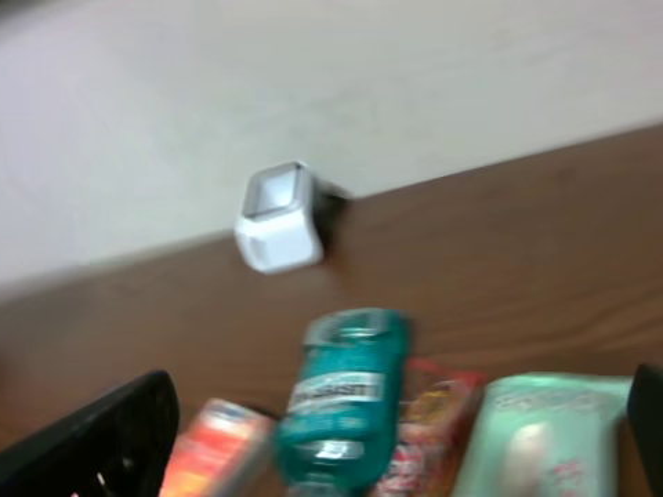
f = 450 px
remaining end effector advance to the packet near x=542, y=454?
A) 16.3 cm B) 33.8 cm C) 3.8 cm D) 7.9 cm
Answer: D
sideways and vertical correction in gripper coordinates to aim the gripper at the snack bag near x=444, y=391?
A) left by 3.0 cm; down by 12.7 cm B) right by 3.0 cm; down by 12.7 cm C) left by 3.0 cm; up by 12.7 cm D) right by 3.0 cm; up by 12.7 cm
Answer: B
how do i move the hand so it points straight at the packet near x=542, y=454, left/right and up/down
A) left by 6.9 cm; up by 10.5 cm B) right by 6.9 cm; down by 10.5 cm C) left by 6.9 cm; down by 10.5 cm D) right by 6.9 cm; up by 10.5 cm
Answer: B
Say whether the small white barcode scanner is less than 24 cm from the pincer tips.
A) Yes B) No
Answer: B
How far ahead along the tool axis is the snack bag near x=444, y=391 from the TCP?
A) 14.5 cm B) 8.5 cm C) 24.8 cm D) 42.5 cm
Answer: A
